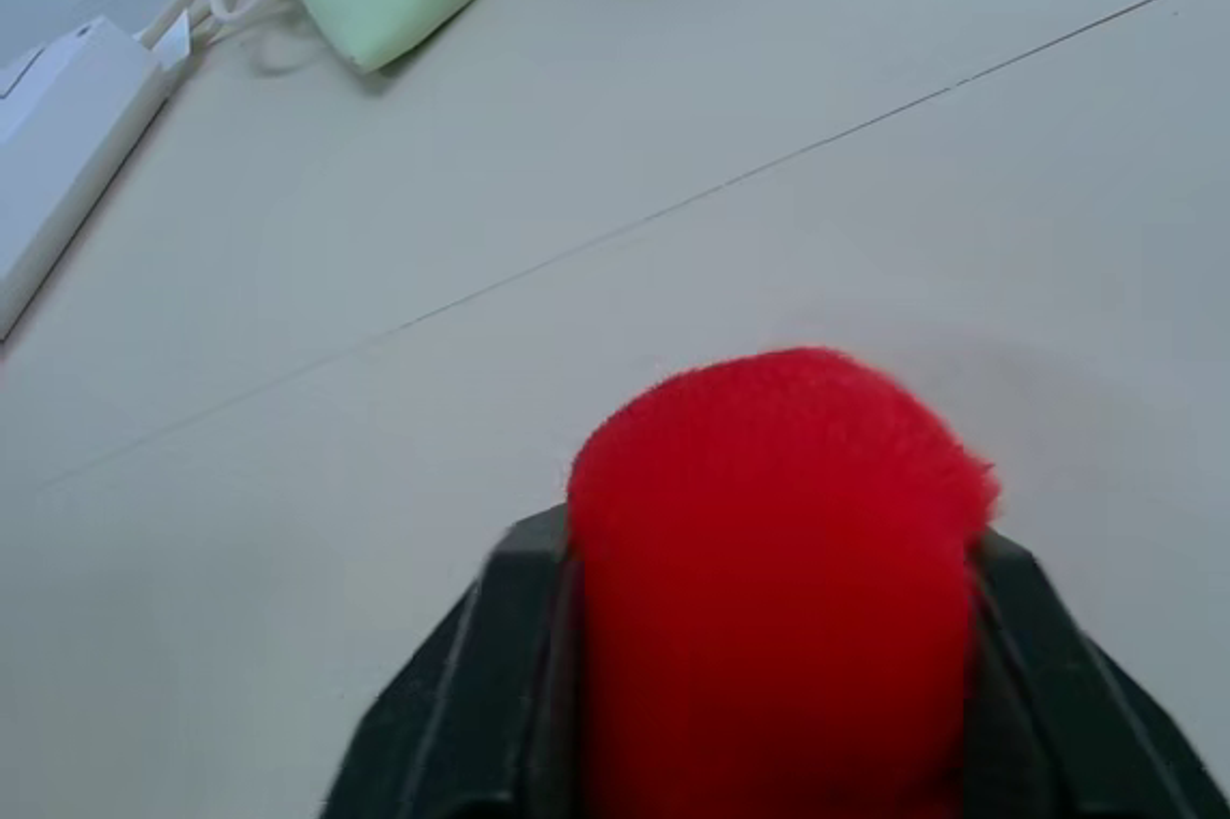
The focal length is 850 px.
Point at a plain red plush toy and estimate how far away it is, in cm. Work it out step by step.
Location: (777, 512)
Endpoints: (585, 661), (966, 661)
Span in the image = 966 - 585 = 381 px
Physical span ≈ 3.2 cm
Distance from the camera = focal length · physical span / span in the image = 850 · 3.2 / 381 = 7.1 cm
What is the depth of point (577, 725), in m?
0.072
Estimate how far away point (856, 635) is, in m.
0.067
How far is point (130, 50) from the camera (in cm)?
36.4
